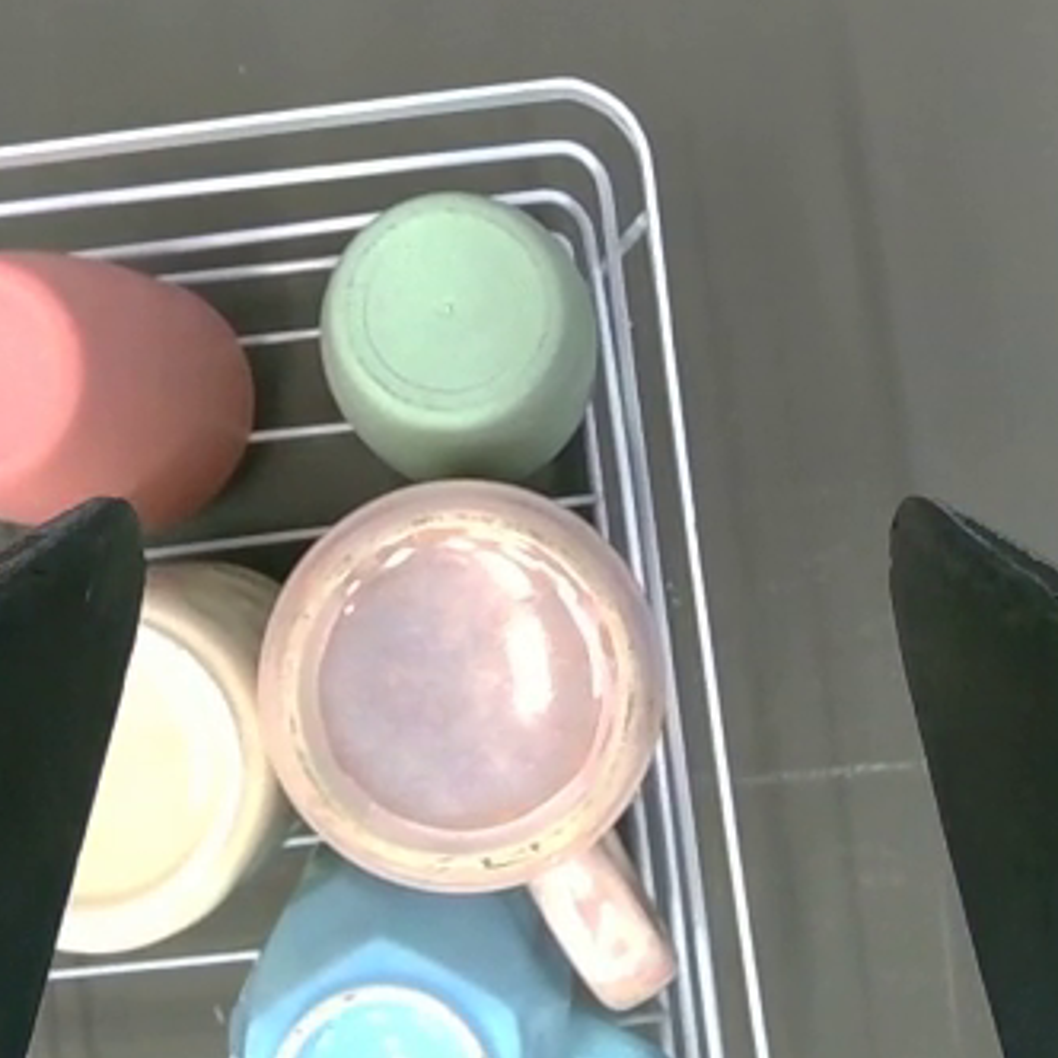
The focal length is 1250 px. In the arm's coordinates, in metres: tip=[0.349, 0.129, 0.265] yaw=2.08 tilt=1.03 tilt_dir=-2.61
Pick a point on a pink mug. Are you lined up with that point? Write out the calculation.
Pink mug: pixel (457, 683)
Where the gripper would land if lowered straight down: (543, 538)
Error right in the image: about -0.018 m
Error up in the image: about -0.029 m
Image right, in the arm's axes = (cos(yaw), sin(yaw)) = (cos(2.08), sin(2.08)) = (-0.487, 0.873)
Image up, in the arm's axes = (-sin(yaw), cos(yaw)) = (-0.873, -0.487)
Move = error right * image right + error up * image up = -0.018 * (-0.487, 0.873) + (-0.029) * (-0.873, -0.487) = (0.034, -0.002) m
Target = tip + move = (0.349, 0.129) + (0.034, -0.002) = (0.383, 0.127) m
Length of the move = sqrt(0.034^2 + (-0.002)^2) = 0.034 m
Lined up (within 0.02 m)? 0.034 >= 0.02, so no
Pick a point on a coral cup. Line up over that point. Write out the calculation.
Coral cup: pixel (52, 387)
Where the gripper would land if lowered straight down: (543, 538)
Error right in the image: about -0.109 m
Error up in the image: about 0.033 m
Image right, in the arm's axes = (cos(yaw), sin(yaw)) = (cos(2.08), sin(2.08)) = (-0.487, 0.873)
Image up, in the arm's axes = (-sin(yaw), cos(yaw)) = (-0.873, -0.487)
Move = error right * image right + error up * image up = -0.109 * (-0.487, 0.873) + 0.033 * (-0.873, -0.487) = (0.024, -0.111) m
Target = tip + move = (0.349, 0.129) + (0.024, -0.111) = (0.373, 0.018) m
Length of the move = sqrt(0.024^2 + (-0.111)^2) = 0.114 m
Lined up before moving (within 0.02 m)? 0.114 >= 0.02, so no
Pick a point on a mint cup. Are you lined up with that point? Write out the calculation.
Mint cup: pixel (457, 336)
Where the gripper would land if lowered straight down: (543, 538)
Error right in the image: about -0.020 m
Error up in the image: about 0.044 m
Image right, in the arm's axes = (cos(yaw), sin(yaw)) = (cos(2.08), sin(2.08)) = (-0.487, 0.873)
Image up, in the arm's axes = (-sin(yaw), cos(yaw)) = (-0.873, -0.487)
Move = error right * image right + error up * image up = -0.020 * (-0.487, 0.873) + 0.044 * (-0.873, -0.487) = (-0.029, -0.039) m
Target = tip + move = (0.349, 0.129) + (-0.029, -0.039) = (0.320, 0.090) m
Length of the move = sqrt((-0.029)^2 + (-0.039)^2) = 0.049 m
Lined up (within 0.02 m)? 0.049 >= 0.02, so no
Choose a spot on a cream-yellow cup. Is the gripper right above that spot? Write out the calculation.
Cream-yellow cup: pixel (180, 756)
Where the gripper would land if lowered straight down: (543, 538)
Error right in the image: about -0.083 m
Error up in the image: about -0.049 m
Image right, in the arm's axes = (cos(yaw), sin(yaw)) = (cos(2.08), sin(2.08)) = (-0.487, 0.873)
Image up, in the arm's axes = (-sin(yaw), cos(yaw)) = (-0.873, -0.487)
Move = error right * image right + error up * image up = -0.083 * (-0.487, 0.873) + (-0.049) * (-0.873, -0.487) = (0.083, -0.049) m
Target = tip + move = (0.349, 0.129) + (0.083, -0.049) = (0.432, 0.080) m
Length of the move = sqrt(0.083^2 + (-0.049)^2) = 0.096 m
Lined up (within 0.02 m)? 0.096 >= 0.02, so no
